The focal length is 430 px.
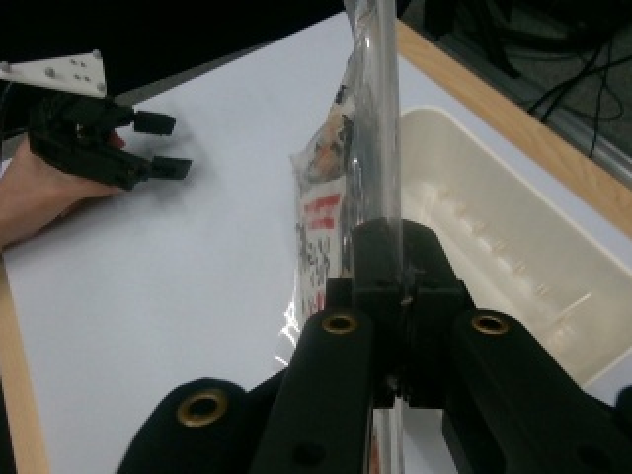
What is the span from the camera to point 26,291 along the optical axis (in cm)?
42.5

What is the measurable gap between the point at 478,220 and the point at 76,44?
126.1 cm

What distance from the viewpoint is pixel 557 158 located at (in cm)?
44.8

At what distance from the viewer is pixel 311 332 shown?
0.07 meters

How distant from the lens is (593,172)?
433 millimetres

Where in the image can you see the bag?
[376,149]

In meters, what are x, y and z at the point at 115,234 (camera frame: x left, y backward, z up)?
(0.201, -0.447, 0.003)

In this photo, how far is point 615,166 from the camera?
1.15m

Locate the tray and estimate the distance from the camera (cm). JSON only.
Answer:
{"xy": [530, 245], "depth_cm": 33.1}

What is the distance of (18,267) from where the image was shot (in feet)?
1.45

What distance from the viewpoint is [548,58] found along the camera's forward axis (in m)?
1.43

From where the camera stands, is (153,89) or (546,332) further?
(153,89)

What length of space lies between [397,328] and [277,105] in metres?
0.48

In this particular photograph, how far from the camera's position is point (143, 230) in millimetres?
445

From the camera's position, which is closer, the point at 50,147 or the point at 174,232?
the point at 50,147

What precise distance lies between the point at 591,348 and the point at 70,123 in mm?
463

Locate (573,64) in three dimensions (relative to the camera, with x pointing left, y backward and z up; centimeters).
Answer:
(-88.1, -139.7, 59.2)

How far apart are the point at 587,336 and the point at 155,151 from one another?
1.539ft

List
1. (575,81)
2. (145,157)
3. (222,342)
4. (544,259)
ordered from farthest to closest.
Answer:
(575,81) → (145,157) → (222,342) → (544,259)
